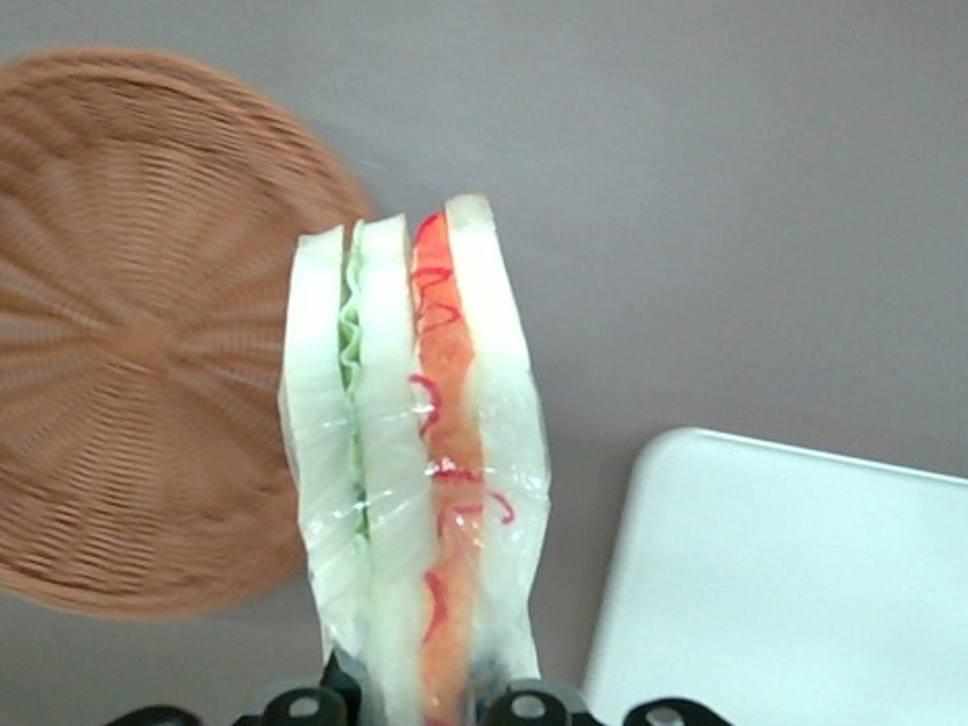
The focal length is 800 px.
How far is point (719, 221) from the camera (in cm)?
45.9
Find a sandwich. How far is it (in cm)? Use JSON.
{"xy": [417, 498], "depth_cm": 13.8}
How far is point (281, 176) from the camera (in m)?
0.42
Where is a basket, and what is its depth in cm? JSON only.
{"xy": [69, 335], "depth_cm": 44.7}
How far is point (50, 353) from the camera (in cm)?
44.8
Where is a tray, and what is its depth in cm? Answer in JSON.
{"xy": [872, 644], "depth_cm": 49.4}
